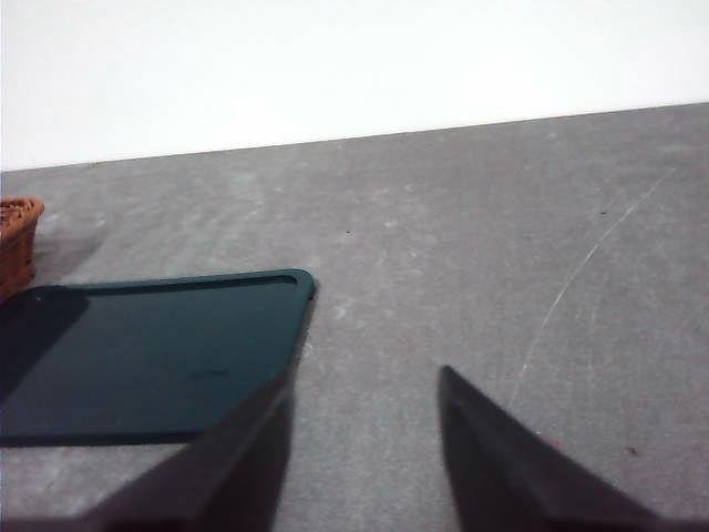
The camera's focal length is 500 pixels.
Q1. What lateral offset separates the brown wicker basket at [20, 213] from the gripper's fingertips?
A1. Just about 11.7 in left.

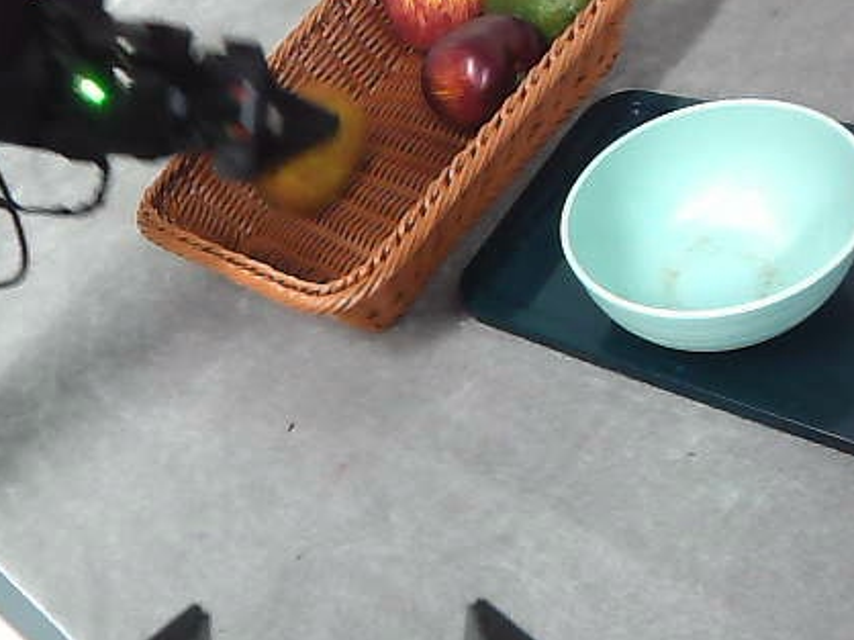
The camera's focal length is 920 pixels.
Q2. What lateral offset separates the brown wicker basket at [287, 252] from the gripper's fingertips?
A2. Just about 1.1 in left.

